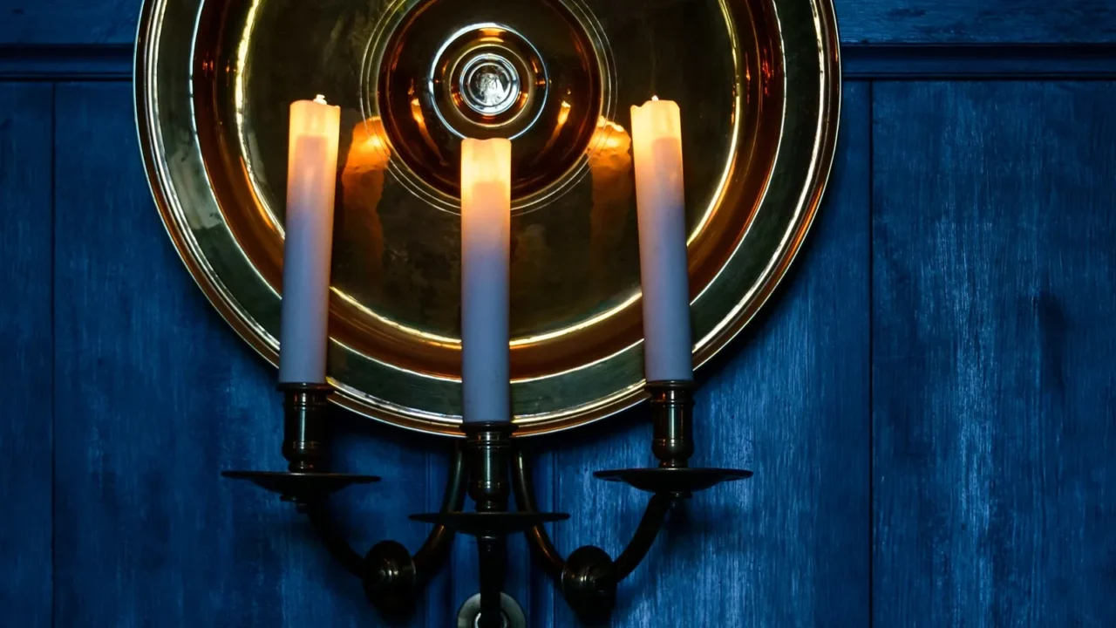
Query: What's the range from the camera to the candle @ (308, 242) in cm? Format: JSON
Result: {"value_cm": 121}
Query: distance from camera to the surface at (229, 27) in cm? Format: JSON
Result: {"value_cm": 130}
Query: What depth does the camera see the surface at (1102, 83) at in cm? Format: JSON
Result: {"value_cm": 134}
Query: Can you measure the candle @ (308, 242) to the surface at (834, 455) in cm? Format: JSON
Result: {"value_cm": 42}
Query: Straight-line distance, the surface at (229, 27) to the surface at (810, 48) in cm? Format: JSON
Result: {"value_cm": 43}
